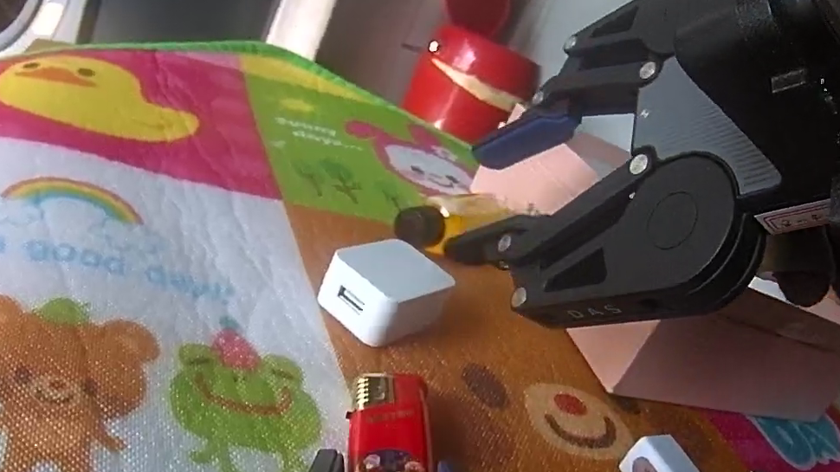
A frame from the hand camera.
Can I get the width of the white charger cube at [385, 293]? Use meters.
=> 0.046 meters
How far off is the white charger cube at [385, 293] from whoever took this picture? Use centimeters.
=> 22.5 centimeters
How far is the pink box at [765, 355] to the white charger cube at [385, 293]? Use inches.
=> 8.0 inches
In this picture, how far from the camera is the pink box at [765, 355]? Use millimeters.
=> 286 millimeters
